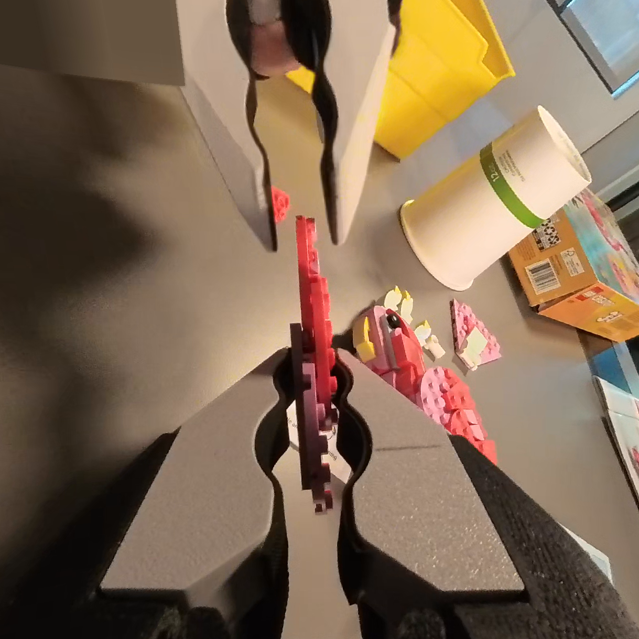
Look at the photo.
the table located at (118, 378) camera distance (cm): 15.3
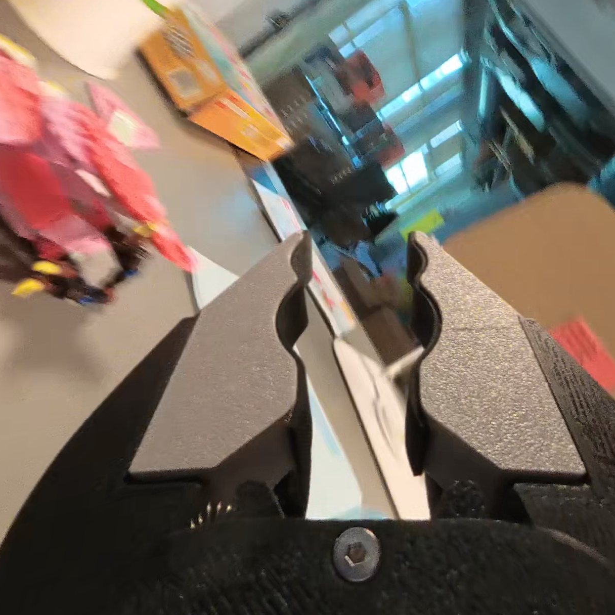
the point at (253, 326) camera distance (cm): 9.5
